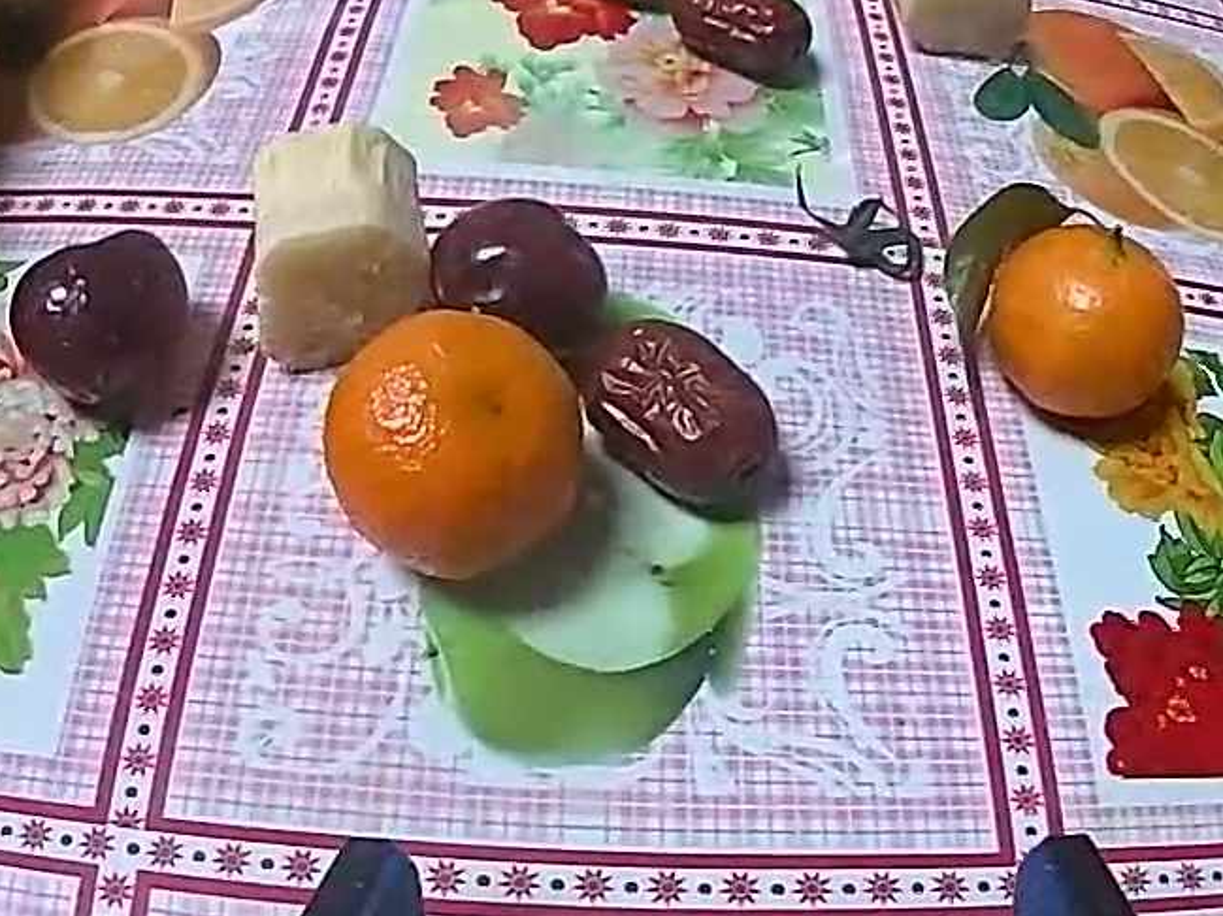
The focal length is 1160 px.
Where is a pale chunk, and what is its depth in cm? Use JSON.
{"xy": [336, 245], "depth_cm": 16.4}
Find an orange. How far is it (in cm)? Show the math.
Location: (455, 443)
Opposite edges: (360, 348), (550, 538)
Apparent span = sqrt((550 - 360)^2 + (538 - 348)^2) = 269 px
Actual span: about 3.6 cm
Depth = focal length * actual span / apparent span = 1160 * 3.6 / 269 = 15.5 cm
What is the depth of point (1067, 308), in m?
0.183
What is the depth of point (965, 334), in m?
0.194
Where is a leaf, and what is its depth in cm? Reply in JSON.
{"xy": [980, 251], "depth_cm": 18.9}
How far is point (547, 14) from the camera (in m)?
0.245
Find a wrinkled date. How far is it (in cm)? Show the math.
Location: (681, 443)
Opposite edges: (639, 480), (730, 358)
Apparent span = sqrt((730 - 639)^2 + (480 - 358)^2) = 152 px
Actual span: about 2.3 cm
Depth = focal length * actual span / apparent span = 1160 * 2.3 / 152 = 17.6 cm
